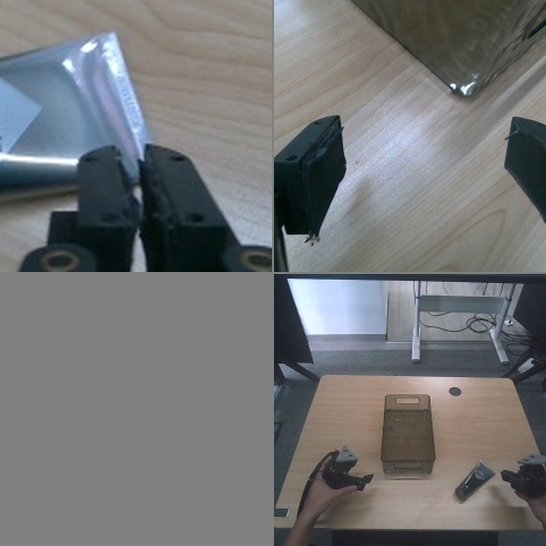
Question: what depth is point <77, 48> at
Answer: Point <77, 48> sits about 0.182 m away.

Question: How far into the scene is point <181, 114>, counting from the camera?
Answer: Roughly 0.178 m.

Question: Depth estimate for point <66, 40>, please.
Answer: Close to 0.192 m.

